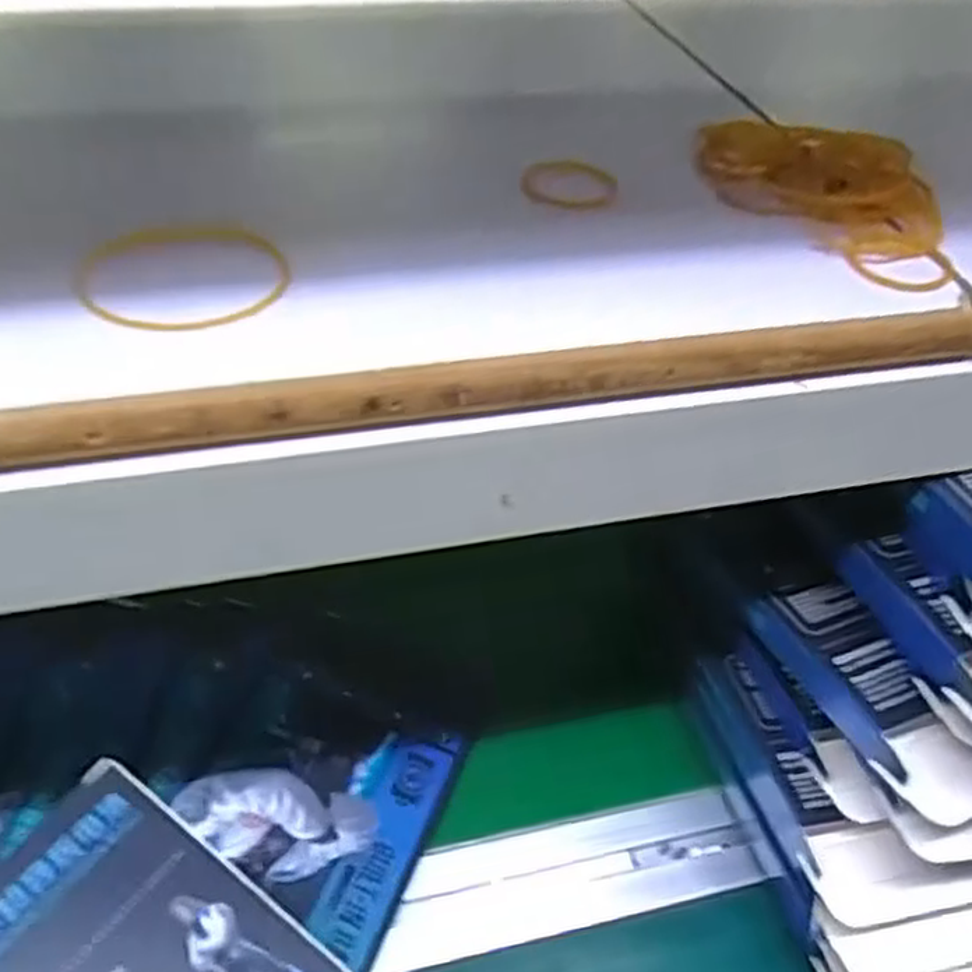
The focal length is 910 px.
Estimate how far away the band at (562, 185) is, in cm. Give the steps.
Endpoints: (519, 184), (617, 184)
Physical size: about 2.9 cm
Size in pixels = 617 - 519 = 98 px
Depth = focal length * physical size / size in pixels = 910 * 2.9 / 98 = 26.9 cm
